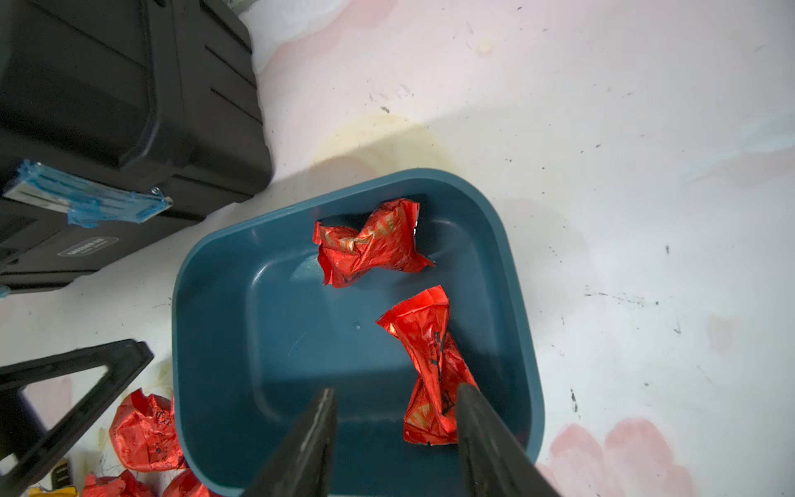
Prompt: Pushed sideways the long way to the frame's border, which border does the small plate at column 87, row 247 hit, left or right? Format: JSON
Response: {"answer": "right"}

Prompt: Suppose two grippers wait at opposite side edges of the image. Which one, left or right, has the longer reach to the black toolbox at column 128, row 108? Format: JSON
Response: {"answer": "right"}

